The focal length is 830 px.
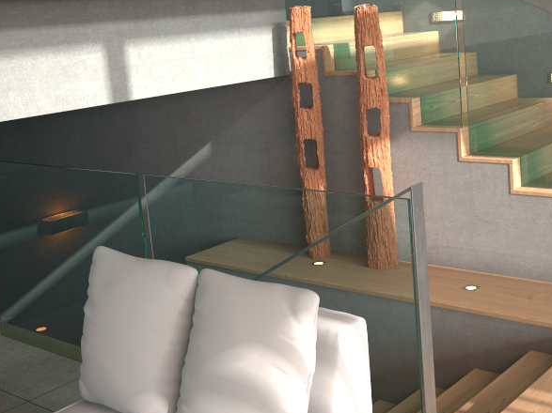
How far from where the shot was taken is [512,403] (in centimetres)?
332

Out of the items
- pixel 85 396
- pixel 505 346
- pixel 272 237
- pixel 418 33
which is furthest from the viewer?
pixel 418 33

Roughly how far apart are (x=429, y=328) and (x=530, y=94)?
204 centimetres

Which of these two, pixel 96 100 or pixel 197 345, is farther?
pixel 96 100

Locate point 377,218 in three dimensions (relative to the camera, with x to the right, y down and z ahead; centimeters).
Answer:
(34, 4, 275)

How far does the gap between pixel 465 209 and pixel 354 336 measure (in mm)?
2749

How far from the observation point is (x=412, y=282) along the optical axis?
2.71 m

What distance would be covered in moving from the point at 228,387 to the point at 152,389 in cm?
36

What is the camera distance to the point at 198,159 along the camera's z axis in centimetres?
636

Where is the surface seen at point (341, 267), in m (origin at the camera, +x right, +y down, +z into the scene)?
(0.23, 0.21, 2.91)

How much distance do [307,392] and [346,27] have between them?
347 cm

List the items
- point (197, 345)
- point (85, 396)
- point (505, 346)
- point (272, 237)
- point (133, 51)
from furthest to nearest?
1. point (133, 51)
2. point (505, 346)
3. point (272, 237)
4. point (85, 396)
5. point (197, 345)

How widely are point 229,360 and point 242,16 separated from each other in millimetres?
3296

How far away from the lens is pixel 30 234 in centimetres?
425

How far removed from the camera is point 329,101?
17.6 feet

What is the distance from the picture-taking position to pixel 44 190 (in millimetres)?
4077

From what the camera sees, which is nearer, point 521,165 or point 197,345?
point 197,345

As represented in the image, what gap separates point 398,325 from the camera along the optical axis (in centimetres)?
280

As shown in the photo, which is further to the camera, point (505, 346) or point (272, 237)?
point (505, 346)

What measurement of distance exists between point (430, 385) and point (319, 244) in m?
0.66

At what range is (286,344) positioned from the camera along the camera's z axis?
2.20 m

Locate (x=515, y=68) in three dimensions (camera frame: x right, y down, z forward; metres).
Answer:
(1.34, -0.77, 4.54)

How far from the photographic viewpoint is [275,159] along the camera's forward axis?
5.83 metres
